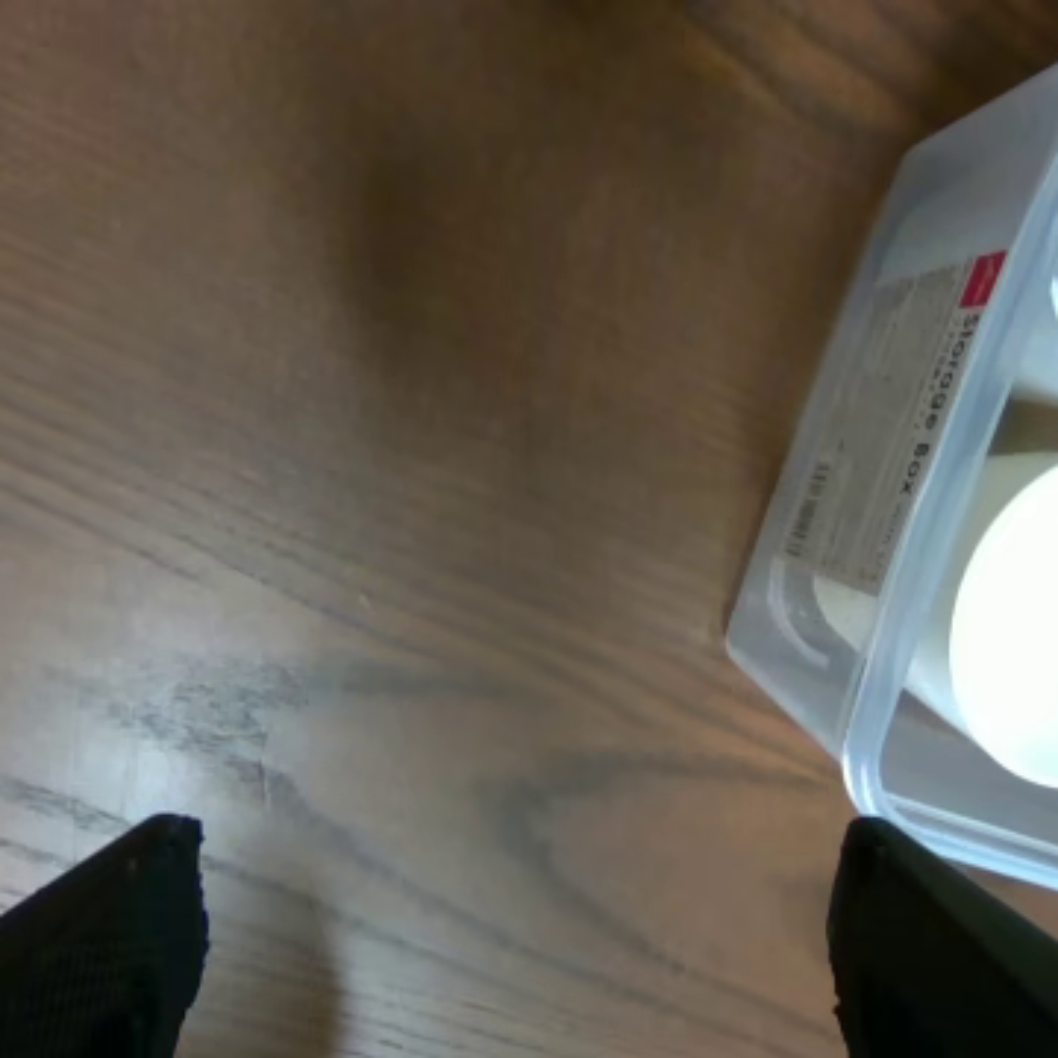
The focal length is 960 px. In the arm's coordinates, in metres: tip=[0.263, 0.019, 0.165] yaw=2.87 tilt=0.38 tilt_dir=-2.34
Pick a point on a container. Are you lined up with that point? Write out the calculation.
Container: pixel (871, 456)
Spot straight below the gripper: (379, 578)
Gap right in the image ≈ 0.110 m
Gap up in the image ≈ 0.037 m
Image right, in the arm's axes = (cos(yaw), sin(yaw)) = (cos(2.87), sin(2.87)) = (-0.963, 0.268)
Image up, in the arm's axes = (-sin(yaw), cos(yaw)) = (-0.268, -0.963)
Move = gap right × image right + gap up × image up = 0.110 × (-0.963, 0.268) + 0.037 × (-0.268, -0.963) = (-0.116, -0.006) m
New position = tip + move = (0.263, 0.019) + (-0.116, -0.006) = (0.147, 0.013) m
Distance to move = √((-0.116)² + (-0.006)²) = 0.116 m
Lined up (within 0.02 m)? 0.116 ≥ 0.02, so no
